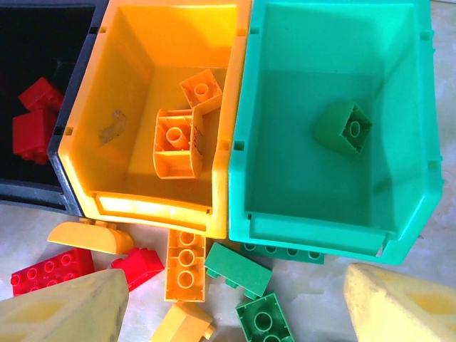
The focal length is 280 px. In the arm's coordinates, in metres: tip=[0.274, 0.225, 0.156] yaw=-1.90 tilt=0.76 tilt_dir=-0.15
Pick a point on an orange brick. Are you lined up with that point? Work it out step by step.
Orange brick: at (186, 260)
Where the gripper would land if lowered straight down: (261, 269)
Error right in the picture ~ -0.060 m
Error up in the picture ~ 0.007 m
Picture right, in the arm's axes = (cos(yaw), sin(yaw)) = (cos(-1.90), sin(-1.90)) = (-0.323, -0.946)
Picture up, in the arm's axes = (-sin(yaw), cos(yaw)) = (0.946, -0.323)
Move = error right * picture right + error up * picture up = -0.060 * (-0.323, -0.946) + 0.007 * (0.946, -0.323) = (0.026, 0.054) m
New position = tip + move = (0.274, 0.225) + (0.026, 0.054) = (0.300, 0.279) m
Length of the move = sqrt(0.026**2 + 0.054**2) = 0.060 m
Lined up (within 0.02 m)? 0.060 >= 0.02, so no
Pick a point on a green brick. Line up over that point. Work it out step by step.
Green brick: at (239, 269)
Where the gripper would land if lowered straight down: (261, 269)
Error right in the picture ~ -0.016 m
Error up in the picture ~ 0.000 m
Picture right, in the arm's axes = (cos(yaw), sin(yaw)) = (cos(-1.90), sin(-1.90)) = (-0.323, -0.946)
Picture up, in the arm's axes = (-sin(yaw), cos(yaw)) = (0.946, -0.323)
Move = error right * picture right + error up * picture up = -0.016 * (-0.323, -0.946) + 0.000 * (0.946, -0.323) = (0.005, 0.015) m
New position = tip + move = (0.274, 0.225) + (0.005, 0.015) = (0.279, 0.240) m
Length of the move = sqrt(0.005**2 + 0.015**2) = 0.016 m
Lined up before the move (within 0.02 m)? 0.016 < 0.02, so yes
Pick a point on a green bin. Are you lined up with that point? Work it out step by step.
Green bin: at (320, 239)
Where the gripper would land if lowered straight down: (261, 269)
Error right in the picture ~ 0.043 m
Error up in the picture ~ 0.020 m
Picture right, in the arm's axes = (cos(yaw), sin(yaw)) = (cos(-1.90), sin(-1.90)) = (-0.323, -0.946)
Picture up, in the arm's axes = (-sin(yaw), cos(yaw)) = (0.946, -0.323)
Move = error right * picture right + error up * picture up = 0.043 * (-0.323, -0.946) + 0.020 * (0.946, -0.323) = (0.005, -0.047) m
New position = tip + move = (0.274, 0.225) + (0.005, -0.047) = (0.279, 0.178) m
Length of the move = sqrt(0.005**2 + (-0.047)**2) = 0.047 m
Lined up (within 0.02 m)? 0.047 >= 0.02, so no
